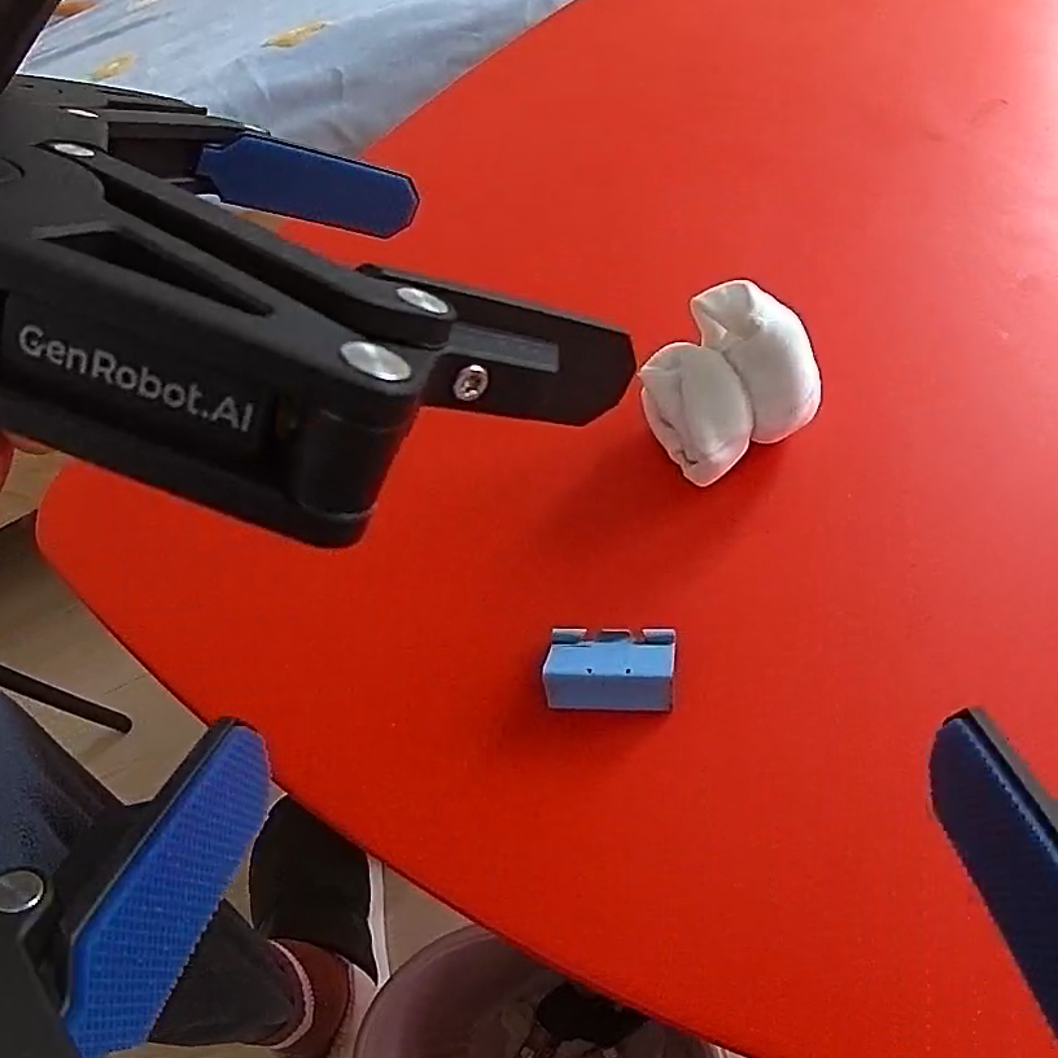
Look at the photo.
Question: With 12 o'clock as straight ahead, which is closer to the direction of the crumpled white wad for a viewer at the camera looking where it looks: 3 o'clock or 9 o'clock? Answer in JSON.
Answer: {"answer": "3 o'clock"}

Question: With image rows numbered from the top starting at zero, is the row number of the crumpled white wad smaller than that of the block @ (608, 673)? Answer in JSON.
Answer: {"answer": "yes"}

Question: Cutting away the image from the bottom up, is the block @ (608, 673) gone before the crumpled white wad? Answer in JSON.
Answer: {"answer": "yes"}

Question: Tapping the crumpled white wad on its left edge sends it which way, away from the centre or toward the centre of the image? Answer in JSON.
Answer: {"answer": "away from the centre"}

